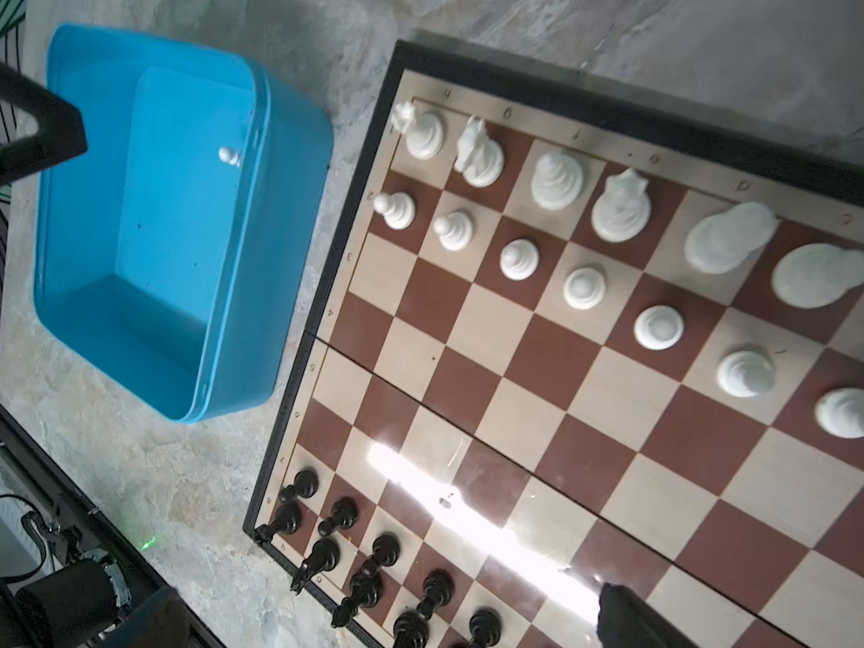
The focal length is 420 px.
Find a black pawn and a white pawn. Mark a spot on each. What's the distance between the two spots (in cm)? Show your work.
Black pawn: pixel (286, 520), depth ~ 25.9 cm
White pawn: pixel (849, 413), depth ~ 14.2 cm
Gap across the image ~ 22.9 cm
Depth gap = 25.9 - 14.2 = 11.7 cm
Total distance = sqrt(gap across the image**2 + depth gap**2) = sqrt(22.9**2 + 11.7**2) = 25.7 cm
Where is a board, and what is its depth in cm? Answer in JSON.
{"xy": [791, 538], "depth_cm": 15.6}
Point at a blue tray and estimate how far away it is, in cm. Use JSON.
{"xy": [174, 236], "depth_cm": 31.2}
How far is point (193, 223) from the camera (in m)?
0.301
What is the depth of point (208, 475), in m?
0.327
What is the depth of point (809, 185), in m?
0.144
